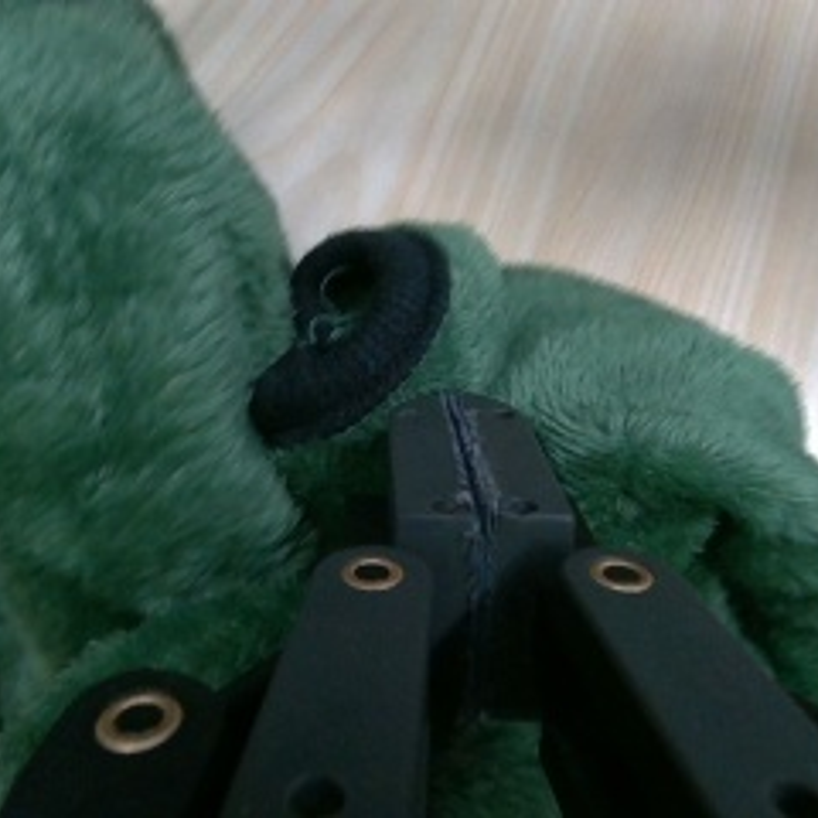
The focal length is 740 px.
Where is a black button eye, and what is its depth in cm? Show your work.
Location: (356, 332)
Endpoints: (319, 436), (391, 230)
Apparent span = √((391 - 319)² + (436 - 230)²) = 218 px
Real span ≈ 2.8 cm
Distance = focal length × real span / apparent span = 740 × 2.8 / 218 = 9.5 cm
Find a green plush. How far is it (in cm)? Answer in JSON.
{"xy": [8, 424], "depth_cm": 8.8}
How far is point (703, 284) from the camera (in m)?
0.178
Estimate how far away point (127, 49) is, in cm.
10.8
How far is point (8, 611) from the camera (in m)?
0.086
